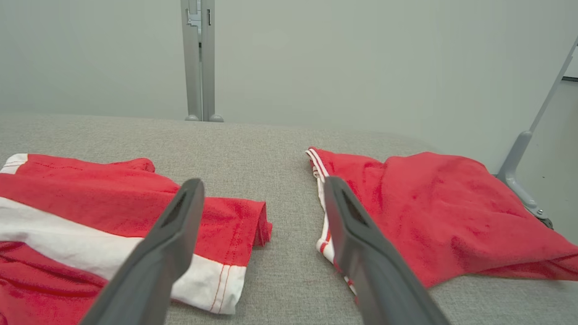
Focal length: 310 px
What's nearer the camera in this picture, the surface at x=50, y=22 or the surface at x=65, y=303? The surface at x=65, y=303.
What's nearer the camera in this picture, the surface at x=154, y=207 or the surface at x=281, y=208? The surface at x=154, y=207.
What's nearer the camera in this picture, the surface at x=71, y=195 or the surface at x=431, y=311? The surface at x=431, y=311.
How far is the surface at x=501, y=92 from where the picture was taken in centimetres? 83.7 centimeters.
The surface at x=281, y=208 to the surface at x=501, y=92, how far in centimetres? 80.1 centimeters.
